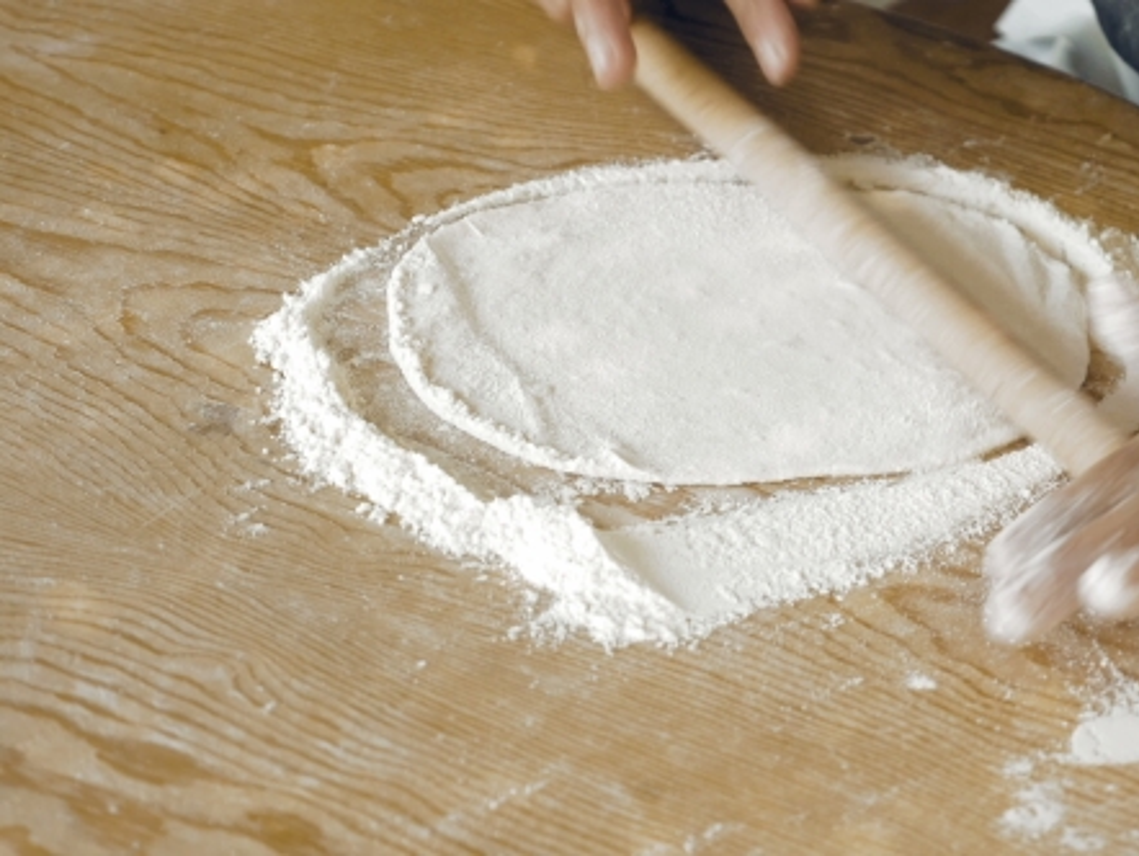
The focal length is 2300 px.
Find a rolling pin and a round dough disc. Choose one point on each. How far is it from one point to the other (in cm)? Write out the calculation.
Rolling pin: at (1037, 400), depth ≈ 89.6 cm
Round dough disc: at (709, 333), depth ≈ 96.1 cm
Difference in the image plane ≈ 13.2 cm
Depth difference = 96.1 − 89.6 = 6.5 cm
Straight-line distance = √(difference in the image plane² + depth difference²) = √(13.2² + 6.5²) = 14.7 cm
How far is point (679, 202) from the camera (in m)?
1.034
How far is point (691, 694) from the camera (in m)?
0.819
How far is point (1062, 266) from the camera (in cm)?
101.1
